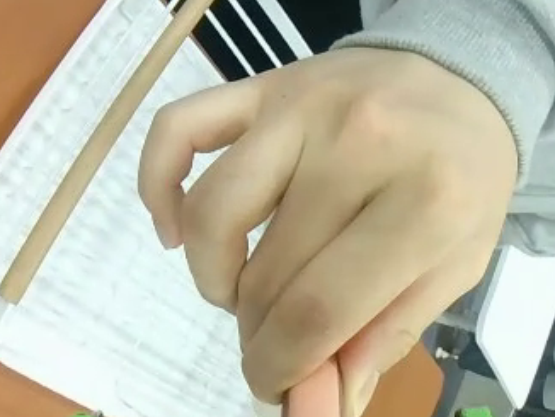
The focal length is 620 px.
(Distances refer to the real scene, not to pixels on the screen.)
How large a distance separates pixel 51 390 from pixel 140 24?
319 millimetres

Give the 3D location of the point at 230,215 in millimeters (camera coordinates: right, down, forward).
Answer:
(-13, 2, 172)

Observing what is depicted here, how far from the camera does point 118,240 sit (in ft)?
1.699

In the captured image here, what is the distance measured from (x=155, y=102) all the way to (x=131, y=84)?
0.599ft

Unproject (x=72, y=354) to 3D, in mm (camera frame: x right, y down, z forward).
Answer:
(-174, 122, 493)

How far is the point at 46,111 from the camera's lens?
44.6 centimetres

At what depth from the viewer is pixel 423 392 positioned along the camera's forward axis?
1.083 metres

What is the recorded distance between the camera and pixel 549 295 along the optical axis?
1537 mm

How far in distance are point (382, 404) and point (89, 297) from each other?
611mm

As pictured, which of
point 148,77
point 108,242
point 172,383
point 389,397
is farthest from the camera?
point 389,397

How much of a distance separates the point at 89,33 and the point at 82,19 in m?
0.016

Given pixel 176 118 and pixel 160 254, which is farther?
pixel 160 254

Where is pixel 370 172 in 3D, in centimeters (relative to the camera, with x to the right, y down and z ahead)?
(2.5, -1.0, 16.5)

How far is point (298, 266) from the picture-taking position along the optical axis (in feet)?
0.562

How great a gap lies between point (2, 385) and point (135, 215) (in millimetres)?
185

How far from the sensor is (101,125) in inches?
13.53

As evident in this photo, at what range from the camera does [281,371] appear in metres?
0.164

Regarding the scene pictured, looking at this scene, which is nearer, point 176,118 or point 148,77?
point 176,118

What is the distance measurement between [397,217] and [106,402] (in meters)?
0.443

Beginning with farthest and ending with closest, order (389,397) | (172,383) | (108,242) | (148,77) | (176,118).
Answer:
(389,397) → (172,383) → (108,242) → (148,77) → (176,118)

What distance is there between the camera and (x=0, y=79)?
1.362 feet

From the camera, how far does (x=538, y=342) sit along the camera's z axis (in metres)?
1.535
